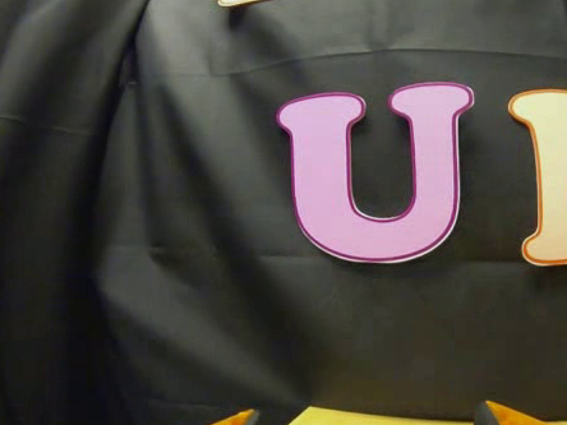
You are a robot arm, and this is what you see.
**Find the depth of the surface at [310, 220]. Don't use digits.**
twenty-six inches

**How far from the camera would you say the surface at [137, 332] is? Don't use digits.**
twenty-nine inches

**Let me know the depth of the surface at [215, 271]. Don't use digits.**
twenty-nine inches

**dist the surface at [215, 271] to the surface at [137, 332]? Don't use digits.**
nine inches

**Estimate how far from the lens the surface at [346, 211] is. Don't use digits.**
twenty-five inches

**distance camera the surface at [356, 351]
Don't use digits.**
twenty-five inches

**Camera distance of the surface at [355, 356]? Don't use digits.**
twenty-five inches

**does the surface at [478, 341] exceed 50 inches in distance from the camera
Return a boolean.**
false

